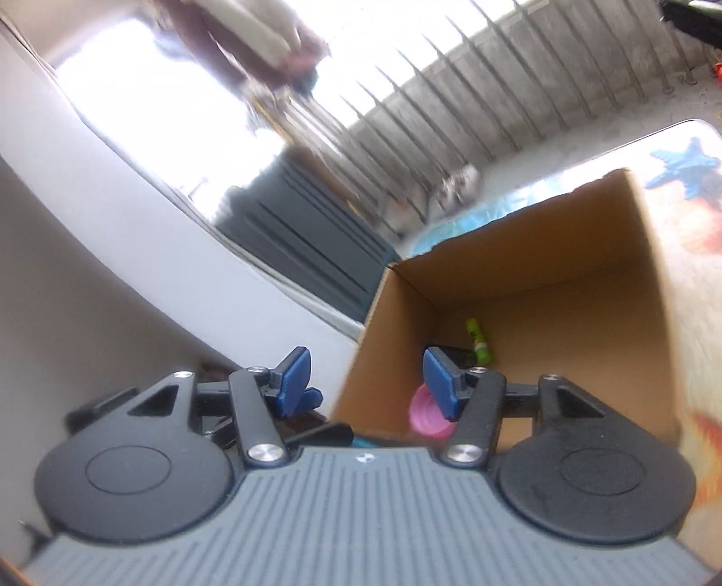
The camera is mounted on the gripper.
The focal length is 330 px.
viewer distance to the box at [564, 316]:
35 cm
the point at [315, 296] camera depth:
133 cm
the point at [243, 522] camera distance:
4 cm
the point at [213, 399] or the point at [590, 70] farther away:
the point at [590, 70]
